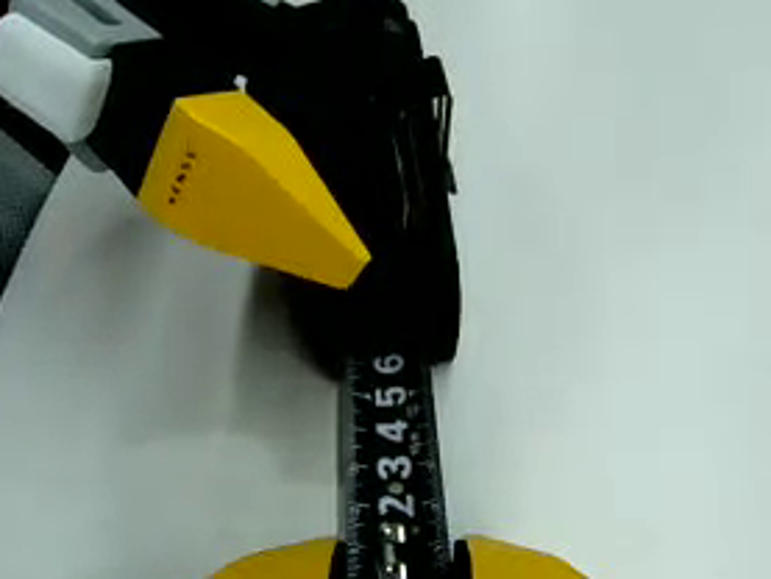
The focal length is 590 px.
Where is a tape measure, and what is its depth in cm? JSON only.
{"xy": [396, 513], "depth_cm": 11.6}
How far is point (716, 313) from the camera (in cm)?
16.2
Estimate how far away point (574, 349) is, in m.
0.164
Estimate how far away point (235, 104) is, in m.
0.131
